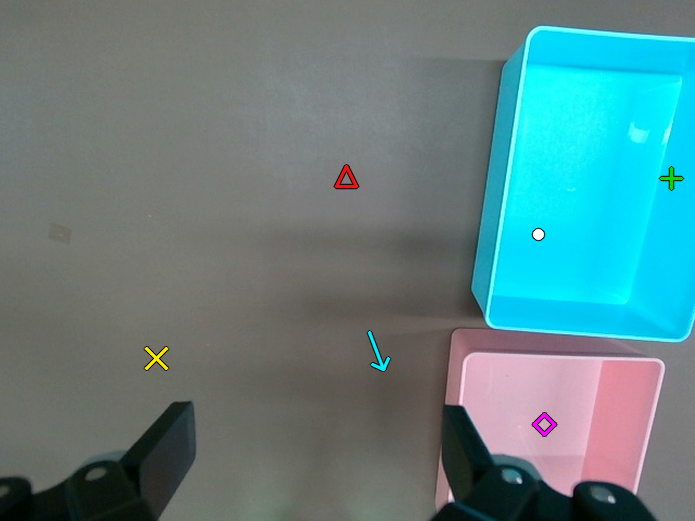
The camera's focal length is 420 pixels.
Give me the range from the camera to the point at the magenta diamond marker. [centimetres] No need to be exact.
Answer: 62 cm
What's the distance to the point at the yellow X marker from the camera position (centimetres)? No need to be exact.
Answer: 61 cm
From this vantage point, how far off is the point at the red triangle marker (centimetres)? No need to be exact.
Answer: 55 cm
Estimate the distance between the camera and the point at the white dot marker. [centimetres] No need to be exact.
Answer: 56 cm
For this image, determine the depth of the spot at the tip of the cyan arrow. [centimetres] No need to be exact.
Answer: 61 cm
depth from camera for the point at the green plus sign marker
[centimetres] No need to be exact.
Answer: 52 cm
